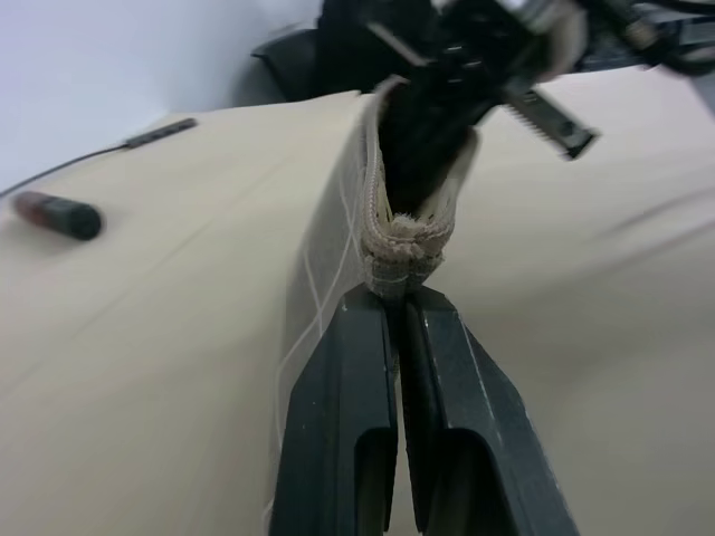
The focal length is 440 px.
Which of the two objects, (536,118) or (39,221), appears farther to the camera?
(39,221)

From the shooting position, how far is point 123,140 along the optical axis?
719 mm

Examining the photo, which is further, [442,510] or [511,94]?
[511,94]

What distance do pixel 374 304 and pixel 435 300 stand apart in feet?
0.037

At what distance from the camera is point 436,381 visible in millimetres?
65

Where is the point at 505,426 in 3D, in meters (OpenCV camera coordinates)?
(0.020, 0.022, 0.060)

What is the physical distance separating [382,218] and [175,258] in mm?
319

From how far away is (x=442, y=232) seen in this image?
8.5 centimetres

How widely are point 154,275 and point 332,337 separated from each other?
31.9 cm

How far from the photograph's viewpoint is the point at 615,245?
10.77 inches

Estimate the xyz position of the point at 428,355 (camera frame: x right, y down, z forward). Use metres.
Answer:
(0.011, 0.013, 0.069)

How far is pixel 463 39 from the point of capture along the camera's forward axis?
0.153 metres

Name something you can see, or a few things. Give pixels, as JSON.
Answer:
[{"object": "grey plaid pouch", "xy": [336, 240]}]

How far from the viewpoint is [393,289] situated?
85mm

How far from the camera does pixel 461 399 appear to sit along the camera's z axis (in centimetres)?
6.2

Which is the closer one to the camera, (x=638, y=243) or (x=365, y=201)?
(x=365, y=201)

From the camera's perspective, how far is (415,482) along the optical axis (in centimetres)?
6.9
